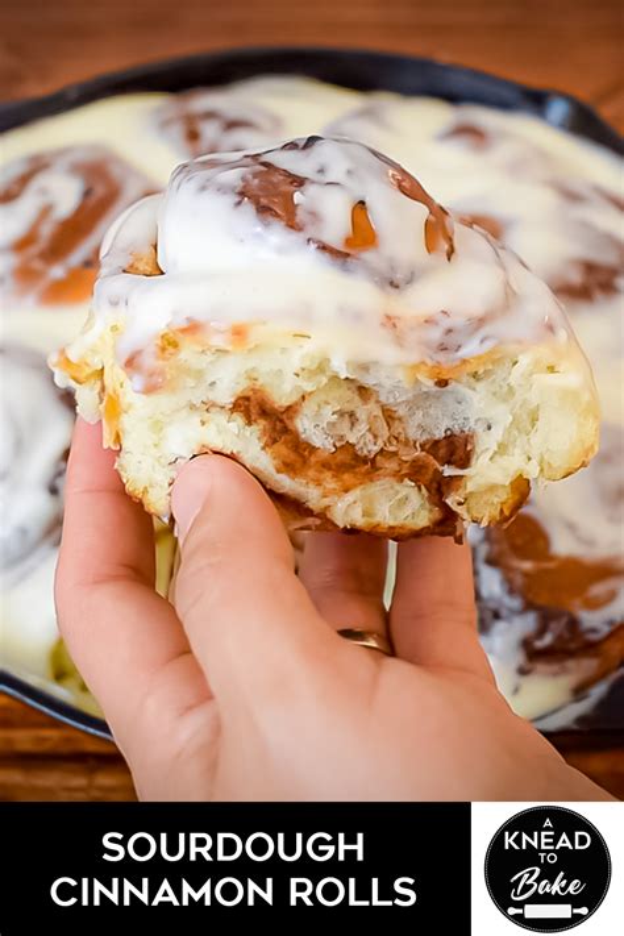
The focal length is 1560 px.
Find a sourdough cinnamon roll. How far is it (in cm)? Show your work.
Pixel: (332, 346)
Opposite edges: (99, 283), (597, 421)
Apparent size = sqrt((597 - 99)^2 + (421 - 283)^2) = 517 px
Physical size: about 9.0 cm
Distance = focal length * physical size / apparent size = 1560 * 9.0 / 517 = 27.2 cm
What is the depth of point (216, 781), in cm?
25.6
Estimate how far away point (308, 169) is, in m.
0.276
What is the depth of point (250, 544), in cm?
25.3
